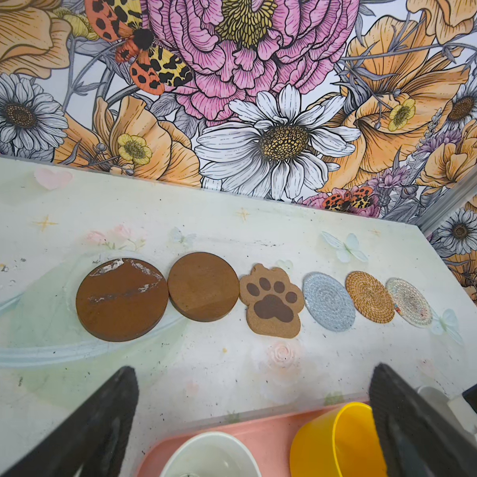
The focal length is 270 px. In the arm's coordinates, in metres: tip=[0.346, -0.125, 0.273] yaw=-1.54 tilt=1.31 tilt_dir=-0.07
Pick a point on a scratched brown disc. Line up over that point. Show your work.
Scratched brown disc: at (120, 300)
Spot straight below the gripper: (177, 464)
Gap right in the image ≈ -0.091 m
Gap up in the image ≈ 0.164 m
Image right, in the arm's axes = (cos(yaw), sin(yaw)) = (cos(-1.54), sin(-1.54)) = (0.031, -1.000)
Image up, in the arm's axes = (-sin(yaw), cos(yaw)) = (1.000, 0.031)
Move = gap right * image right + gap up * image up = -0.091 * (0.031, -1.000) + 0.164 * (1.000, 0.031) = (0.161, 0.096) m
New position = tip + move = (0.346, -0.125) + (0.161, 0.096) = (0.507, -0.029) m
Distance to move = sqrt(0.161^2 + 0.096^2) = 0.187 m
Lined up before the move (within 0.02 m)? 0.187 >= 0.02, so no
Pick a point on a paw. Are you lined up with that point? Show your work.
Paw: at (271, 297)
Spot straight below the gripper: (177, 464)
Gap right in the image ≈ 0.126 m
Gap up in the image ≈ 0.220 m
Image right, in the arm's axes = (cos(yaw), sin(yaw)) = (cos(-1.54), sin(-1.54)) = (0.031, -1.000)
Image up, in the arm's axes = (-sin(yaw), cos(yaw)) = (1.000, 0.031)
Move = gap right * image right + gap up * image up = 0.126 * (0.031, -1.000) + 0.220 * (1.000, 0.031) = (0.224, -0.119) m
New position = tip + move = (0.346, -0.125) + (0.224, -0.119) = (0.570, -0.244) m
Distance to move = sqrt(0.224^2 + (-0.119)^2) = 0.254 m
Lined up (within 0.02 m)? 0.254 >= 0.02, so no
